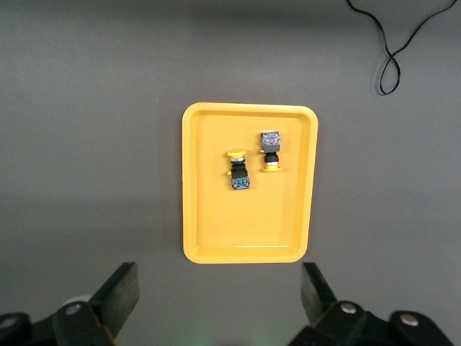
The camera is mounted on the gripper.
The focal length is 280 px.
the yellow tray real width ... 265 mm
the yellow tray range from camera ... 617 mm
